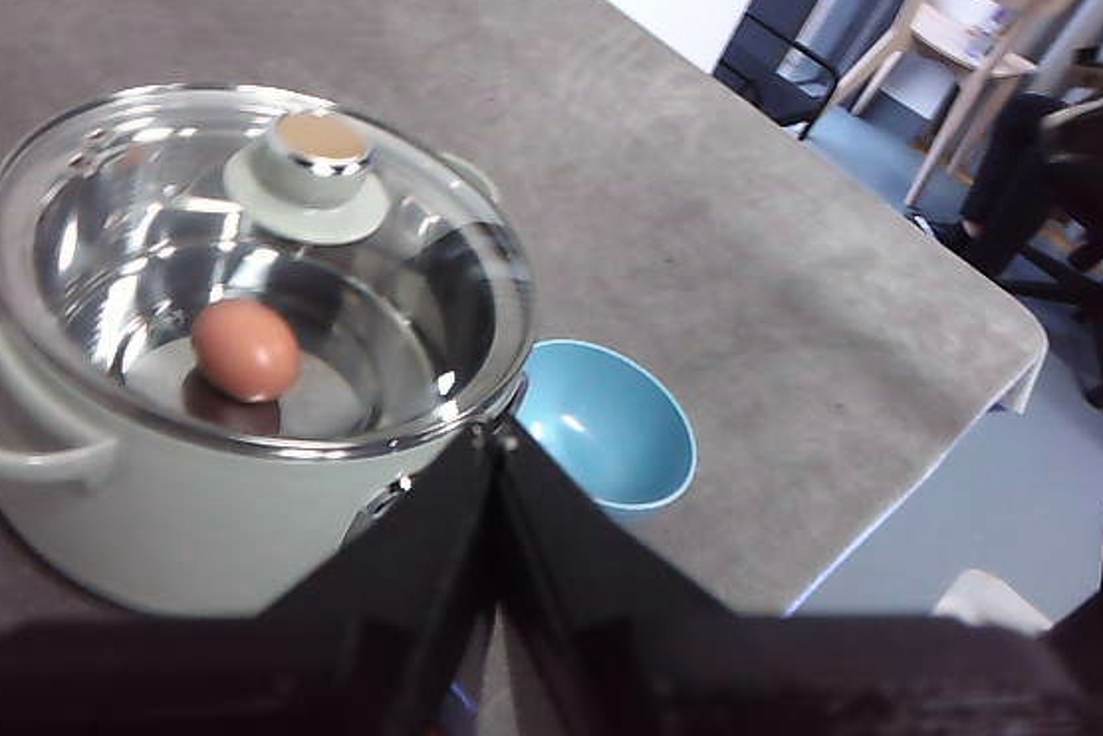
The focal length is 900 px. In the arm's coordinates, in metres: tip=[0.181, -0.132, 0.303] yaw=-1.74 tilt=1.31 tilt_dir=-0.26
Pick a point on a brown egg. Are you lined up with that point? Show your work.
Brown egg: pixel (246, 348)
Going straight down, the gripper lands: below the image
Gap right in the image: about -0.054 m
Gap up in the image: about 0.221 m
Image right, in the arm's axes = (cos(yaw), sin(yaw)) = (cos(-1.74), sin(-1.74)) = (-0.168, -0.986)
Image up, in the arm's axes = (-sin(yaw), cos(yaw)) = (0.986, -0.168)
Move = gap right * image right + gap up * image up = -0.054 * (-0.168, -0.986) + 0.221 * (0.986, -0.168) = (0.227, 0.016) m
Target = tip + move = (0.181, -0.132) + (0.227, 0.016) = (0.408, -0.116) m
Length of the move = sqrt(0.227^2 + 0.016^2) = 0.228 m
Lined up (within 0.02 m)? 0.228 >= 0.02, so no
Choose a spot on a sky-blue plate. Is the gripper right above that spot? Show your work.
Sky-blue plate: pixel (604, 421)
Going straight down, the gripper lands: below the image
Gap right in the image: about 0.157 m
Gap up in the image: about 0.292 m
Image right, in the arm's axes = (cos(yaw), sin(yaw)) = (cos(-1.74), sin(-1.74)) = (-0.168, -0.986)
Image up, in the arm's axes = (-sin(yaw), cos(yaw)) = (0.986, -0.168)
Move = gap right * image right + gap up * image up = 0.157 * (-0.168, -0.986) + 0.292 * (0.986, -0.168) = (0.262, -0.204) m
Target = tip + move = (0.181, -0.132) + (0.262, -0.204) = (0.443, -0.336) m
Length of the move = sqrt(0.262^2 + (-0.204)^2) = 0.332 m
Lined up (within 0.02 m)? 0.332 >= 0.02, so no
